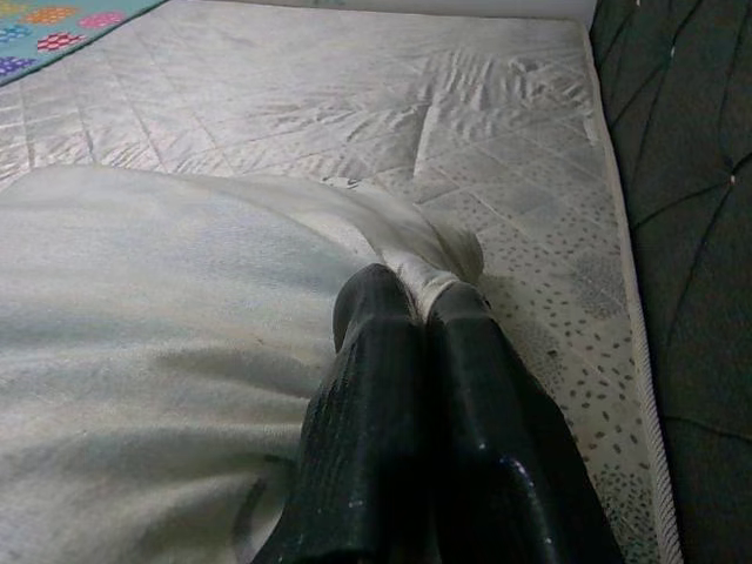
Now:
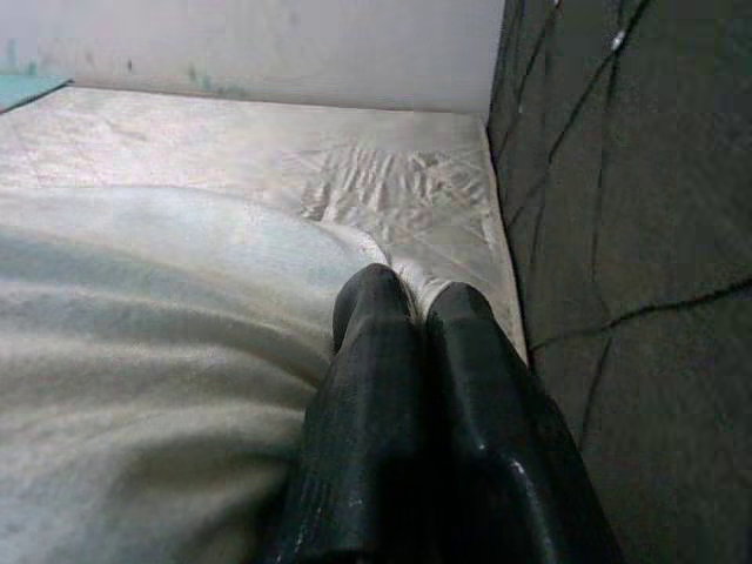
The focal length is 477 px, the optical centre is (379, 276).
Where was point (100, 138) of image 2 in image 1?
[213, 44]
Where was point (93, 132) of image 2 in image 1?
[206, 39]
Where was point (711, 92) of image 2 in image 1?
out of view
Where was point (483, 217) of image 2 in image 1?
[585, 118]
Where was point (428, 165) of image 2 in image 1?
[528, 69]
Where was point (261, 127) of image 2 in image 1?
[360, 34]
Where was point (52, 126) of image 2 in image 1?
[169, 34]
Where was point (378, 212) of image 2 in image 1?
[480, 111]
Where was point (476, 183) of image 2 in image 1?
[578, 87]
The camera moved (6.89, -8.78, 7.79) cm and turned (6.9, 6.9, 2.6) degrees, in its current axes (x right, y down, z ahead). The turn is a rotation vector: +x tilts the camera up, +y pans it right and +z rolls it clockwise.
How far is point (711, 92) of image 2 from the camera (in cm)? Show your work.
Match in image 1: out of view, so can't triangulate
Depth ≈ 27.8 cm
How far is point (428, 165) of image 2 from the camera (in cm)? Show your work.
Match in image 1: (528, 69)
Lens distortion: small
Corrected for the turn = (528, 69) rotated by (-6.9, -6.9, -2.6) degrees = (454, 134)
Parallax in y = 134 - 165 = -31 px
Pixels from centre = 134 - 276 = -142 px
Depth = (focal length × move down - pixels from centre × move ahead) / parallax = (477 × (-8.78) - (-142) × 7.79) / (-31) = (-4188.06 - (-1106.18)) / (-31) = -3081.88 / (-31) = 99.4 cm
